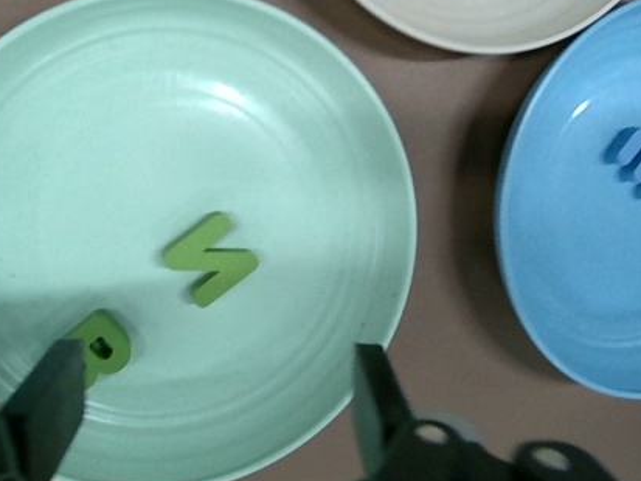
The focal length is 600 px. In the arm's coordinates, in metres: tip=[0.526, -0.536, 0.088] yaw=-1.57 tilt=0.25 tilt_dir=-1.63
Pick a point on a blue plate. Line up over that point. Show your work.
Blue plate: at (621, 202)
Spot straight below the gripper: (181, 288)
Gap right in the picture ≈ 0.208 m
Gap up in the picture ≈ 0.025 m
Picture right, in the arm's axes = (cos(yaw), sin(yaw)) = (cos(-1.57), sin(-1.57)) = (0.001, -1.000)
Picture up, in the arm's axes = (-sin(yaw), cos(yaw)) = (1.000, 0.001)
Move = gap right × picture right + gap up × picture up = 0.208 × (0.001, -1.000) + 0.025 × (1.000, 0.001) = (0.025, -0.208) m
New position = tip + move = (0.526, -0.536) + (0.025, -0.208) = (0.551, -0.744) m
Length of the move = √(0.025² + (-0.208)²) = 0.209 m
Lined up before moving (within 0.02 m)? 0.209 ≥ 0.02, so no
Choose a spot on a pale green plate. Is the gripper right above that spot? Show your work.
Pale green plate: at (135, 110)
Spot straight below the gripper: (181, 288)
Gap right in the picture ≈ -0.016 m
Gap up in the picture ≈ 0.073 m
Picture right, in the arm's axes = (cos(yaw), sin(yaw)) = (cos(-1.57), sin(-1.57)) = (0.001, -1.000)
Picture up, in the arm's axes = (-sin(yaw), cos(yaw)) = (1.000, 0.001)
Move = gap right × picture right + gap up × picture up = -0.016 × (0.001, -1.000) + 0.073 × (1.000, 0.001) = (0.073, 0.016) m
New position = tip + move = (0.526, -0.536) + (0.073, 0.016) = (0.599, -0.520) m
Length of the move = √(0.073² + 0.016²) = 0.075 m
Lined up (within 0.02 m)? 0.075 ≥ 0.02, so no
